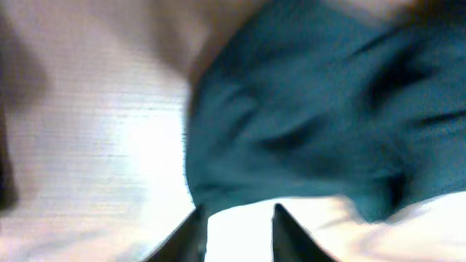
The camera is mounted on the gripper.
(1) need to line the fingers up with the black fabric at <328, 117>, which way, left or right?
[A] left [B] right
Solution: [B] right
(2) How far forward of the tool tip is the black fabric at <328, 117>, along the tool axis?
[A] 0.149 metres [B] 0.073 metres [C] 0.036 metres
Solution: [B] 0.073 metres
